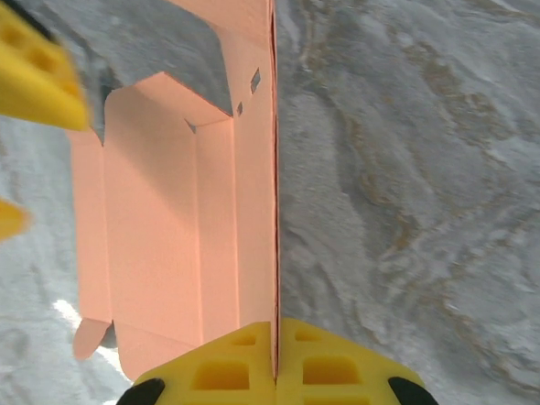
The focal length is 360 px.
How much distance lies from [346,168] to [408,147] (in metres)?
0.058

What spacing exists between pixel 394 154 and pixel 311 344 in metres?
0.268

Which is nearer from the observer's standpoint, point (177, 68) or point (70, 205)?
point (70, 205)

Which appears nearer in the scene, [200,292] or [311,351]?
[311,351]

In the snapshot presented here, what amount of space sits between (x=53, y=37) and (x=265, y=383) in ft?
0.580

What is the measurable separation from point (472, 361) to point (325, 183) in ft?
0.595

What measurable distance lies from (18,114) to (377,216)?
0.256m

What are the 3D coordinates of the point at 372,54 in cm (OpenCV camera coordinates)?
(9.7, -14.0, 33.6)

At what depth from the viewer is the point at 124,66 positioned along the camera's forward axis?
357 millimetres

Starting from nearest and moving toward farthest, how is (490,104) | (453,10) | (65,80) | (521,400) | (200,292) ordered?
(65,80) < (200,292) < (521,400) < (490,104) < (453,10)

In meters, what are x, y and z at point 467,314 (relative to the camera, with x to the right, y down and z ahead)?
(0.157, 0.089, 0.281)

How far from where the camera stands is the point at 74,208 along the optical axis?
31.3 cm

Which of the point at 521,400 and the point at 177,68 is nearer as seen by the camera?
the point at 521,400

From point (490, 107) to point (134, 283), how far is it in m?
0.335

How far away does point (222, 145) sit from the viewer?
20.7cm

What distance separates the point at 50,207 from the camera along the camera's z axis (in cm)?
33.2

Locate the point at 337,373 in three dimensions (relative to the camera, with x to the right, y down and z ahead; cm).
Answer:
(1.4, 3.5, 7.2)

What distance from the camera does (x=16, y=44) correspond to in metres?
0.152

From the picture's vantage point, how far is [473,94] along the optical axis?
1.047 feet

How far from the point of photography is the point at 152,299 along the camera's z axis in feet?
0.841

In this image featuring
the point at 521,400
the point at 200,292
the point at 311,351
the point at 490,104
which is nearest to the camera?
the point at 311,351

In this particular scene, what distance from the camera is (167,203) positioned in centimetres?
24.2

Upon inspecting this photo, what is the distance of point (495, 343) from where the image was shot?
27.5cm
